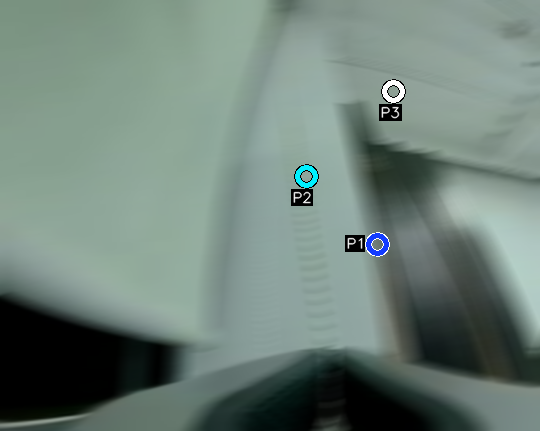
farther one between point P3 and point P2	Point P3
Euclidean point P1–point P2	17 cm
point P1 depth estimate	38 cm
